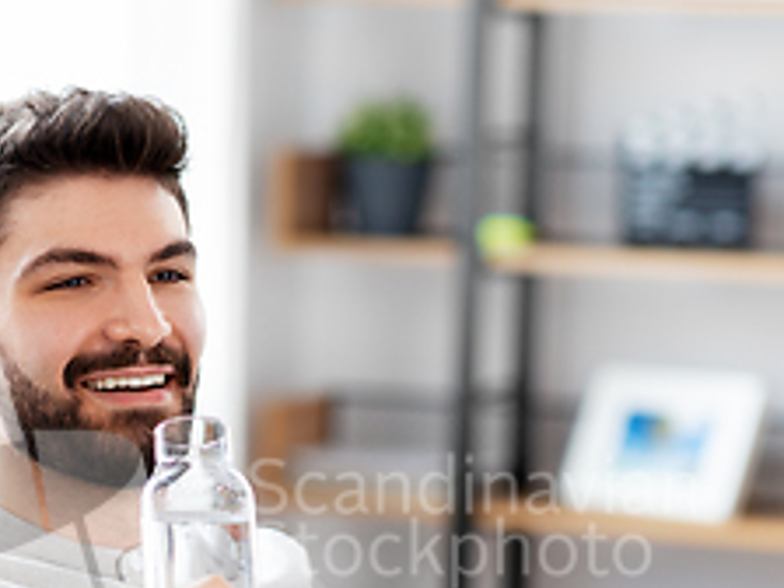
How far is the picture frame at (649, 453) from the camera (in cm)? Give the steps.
Endpoints: (567, 443), (757, 443)
Real size ≈ 32.8 cm
Size in pixels = 757 - 567 = 190 px
Focal length ≈ 2080 px
Depth = focal length · real size / size in pixels = 2080 · 32.8 / 190 = 359.1 cm
